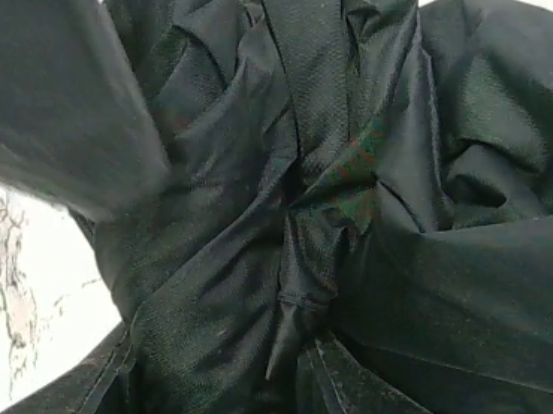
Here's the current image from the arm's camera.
Where does the fabric at 456,183 sit laterally compared with the fingertips? (in m) A rough figure will do. Answer in JSON. Use signs: + is left.
=> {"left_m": -0.05}
What's the depth of the fabric at 456,183 in this frame? (in m) A rough figure will do. Answer in JSON.
=> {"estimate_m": 0.13}
